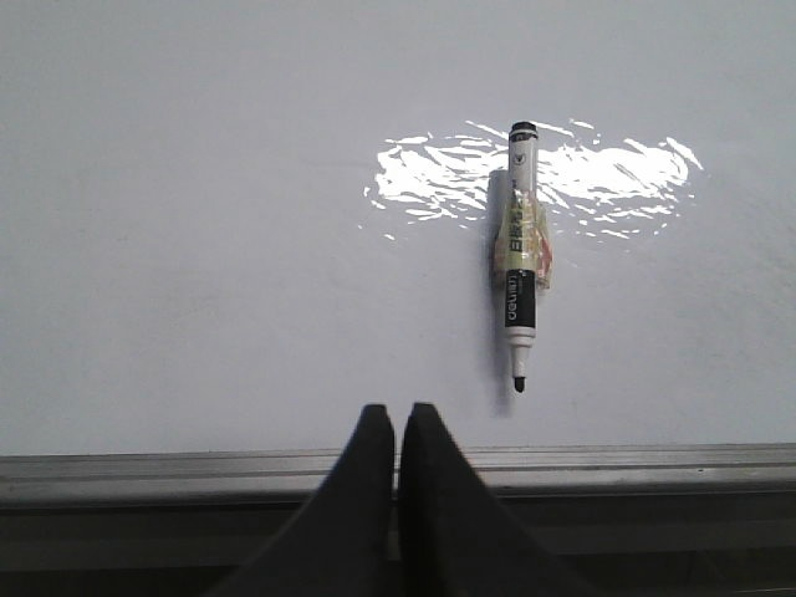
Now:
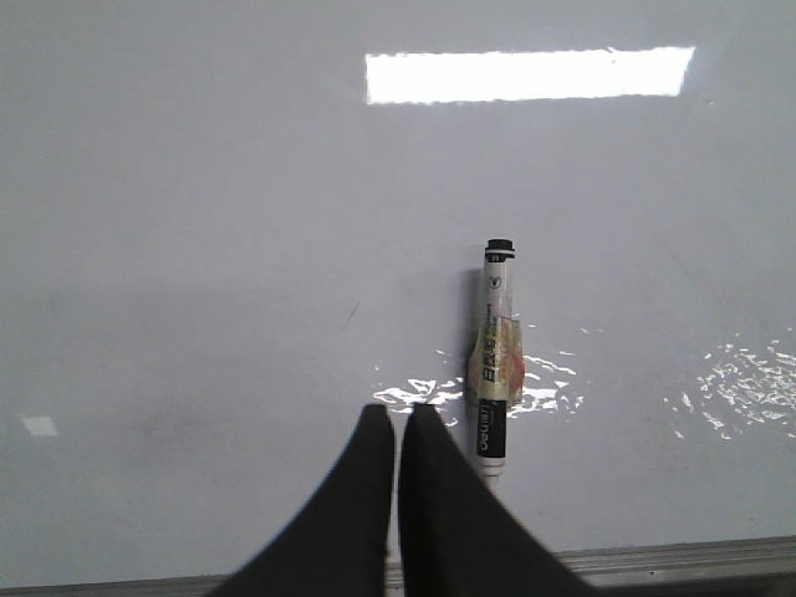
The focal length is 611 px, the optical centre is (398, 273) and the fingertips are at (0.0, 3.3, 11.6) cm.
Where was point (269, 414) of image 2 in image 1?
[288, 293]
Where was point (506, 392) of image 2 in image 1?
[534, 265]
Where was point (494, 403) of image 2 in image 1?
[522, 273]
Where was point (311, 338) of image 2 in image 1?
[334, 223]
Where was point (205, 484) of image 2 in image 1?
[217, 359]
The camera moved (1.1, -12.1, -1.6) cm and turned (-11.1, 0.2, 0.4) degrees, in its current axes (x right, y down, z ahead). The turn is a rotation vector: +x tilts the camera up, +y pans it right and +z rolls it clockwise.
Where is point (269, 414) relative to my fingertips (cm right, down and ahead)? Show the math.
In image 1: (288, 293)
Lens distortion: small
Without the rotation = (288, 293) rotated by (11.1, -0.2, -0.4) degrees = (284, 175)
Disparity in y = 175 - 414 = -239 px
Pixels from centre = 175 - 273 = -98 px
Depth = (focal length * move down - pixels from centre * move ahead) / disparity = (611 * (-12.1) - (-98) * (-1.6)) / (-239) = (-7393.1 - 156.8) / (-239) = -7549.9 / (-239) = 31.6 cm
Right of the camera = (x - centre x) * depth / focal length = (269 - 398) * 31.6 / 611 = -6.7 cm
Down from the camera = (y - centre y) * depth / focal length = (414 - 273) * 31.6 / 611 = 7.3 cm
Offset = (right, down, depth) - fingertips = (-6.7, 7.3, 31.6) - (0.0, 3.3, 11.6) = (-6.7, 4.0, 20.0) cm
Between the fingers? no
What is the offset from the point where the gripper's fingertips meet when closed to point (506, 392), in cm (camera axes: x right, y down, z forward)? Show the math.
In image 1: (534, 265)
Lens distortion: small
Without the rotation = (534, 265) rotated by (11.1, -0.2, -0.4) degrees = (534, 144)
Disparity in y = 144 - 392 = -248 px
Pixels from centre = 144 - 273 = -129 px
Depth = (focal length * move down - pixels from centre * move ahead) / disparity = (611 * (-12.1) - (-129) * (-1.6)) / (-248) = (-7393.1 - 206.4) / (-248) = -7599.5 / (-248) = 30.6 cm
Right of the camera = (x - centre x) * depth / focal length = (506 - 398) * 30.6 / 611 = 5.4 cm
Down from the camera = (y - centre y) * depth / focal length = (392 - 273) * 30.6 / 611 = 6.0 cm
Offset = (right, down, depth) - fingertips = (5.4, 6.0, 30.6) - (0.0, 3.3, 11.6) = (5.4, 2.7, 19.0) cm
Between the fingers? no
